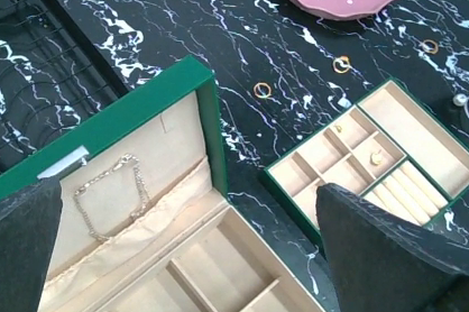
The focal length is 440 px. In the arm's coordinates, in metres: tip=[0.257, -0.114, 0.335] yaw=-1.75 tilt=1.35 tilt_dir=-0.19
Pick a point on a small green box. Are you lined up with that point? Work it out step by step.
Small green box: at (387, 150)
Spot straight below the gripper: (179, 306)
Error right in the image ~ 0.241 m
Error up in the image ~ 0.174 m
Image right, in the arm's axes = (cos(yaw), sin(yaw)) = (cos(-1.75), sin(-1.75)) = (-0.178, -0.984)
Image up, in the arm's axes = (-sin(yaw), cos(yaw)) = (0.984, -0.178)
Move = error right * image right + error up * image up = 0.241 * (-0.178, -0.984) + 0.174 * (0.984, -0.178) = (0.128, -0.268) m
New position = tip + move = (0.257, -0.114) + (0.128, -0.268) = (0.385, -0.382) m
Length of the move = sqrt(0.128**2 + (-0.268)**2) = 0.297 m
Lined up (within 0.02 m)? 0.297 >= 0.02, so no
